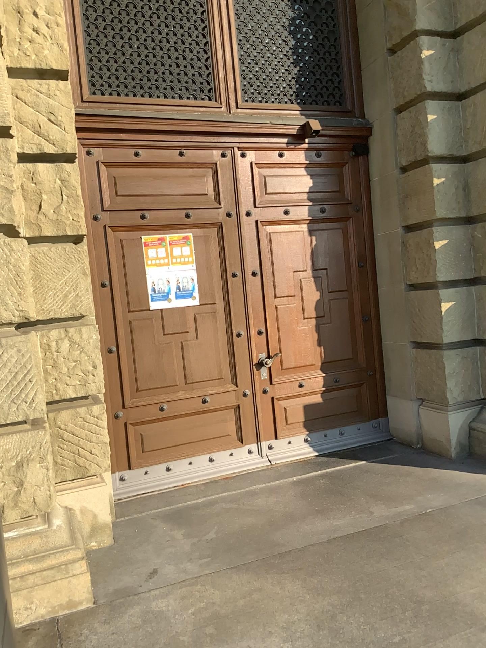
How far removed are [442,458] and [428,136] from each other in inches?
106

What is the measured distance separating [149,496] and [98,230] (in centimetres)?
208

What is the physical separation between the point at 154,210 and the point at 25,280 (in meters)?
1.75

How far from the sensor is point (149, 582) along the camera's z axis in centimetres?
292

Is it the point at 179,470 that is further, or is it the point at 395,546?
the point at 179,470

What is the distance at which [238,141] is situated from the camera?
460 cm

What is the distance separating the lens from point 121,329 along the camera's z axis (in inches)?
170

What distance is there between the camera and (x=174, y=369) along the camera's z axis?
4.50m

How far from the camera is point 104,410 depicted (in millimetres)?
3523

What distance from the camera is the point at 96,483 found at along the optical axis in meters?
3.43

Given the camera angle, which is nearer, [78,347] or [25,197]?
[25,197]

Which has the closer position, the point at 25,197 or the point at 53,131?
the point at 25,197

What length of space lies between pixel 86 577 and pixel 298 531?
1.30 meters

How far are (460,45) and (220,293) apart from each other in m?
2.80

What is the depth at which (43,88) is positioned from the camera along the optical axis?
126 inches

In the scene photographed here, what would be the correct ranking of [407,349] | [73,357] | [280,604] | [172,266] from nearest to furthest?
[280,604], [73,357], [172,266], [407,349]

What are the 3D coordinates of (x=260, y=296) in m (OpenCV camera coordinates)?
(0.17, -0.18, 4.72)

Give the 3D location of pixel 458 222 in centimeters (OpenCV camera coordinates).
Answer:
(178, -77, 443)

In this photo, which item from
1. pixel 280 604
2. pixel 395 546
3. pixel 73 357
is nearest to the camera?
pixel 280 604

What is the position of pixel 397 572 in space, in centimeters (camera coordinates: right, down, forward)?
(82, 134, 282)

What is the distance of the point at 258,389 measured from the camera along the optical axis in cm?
474

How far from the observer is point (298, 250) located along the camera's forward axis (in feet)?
15.7

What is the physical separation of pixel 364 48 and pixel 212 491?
13.5 feet
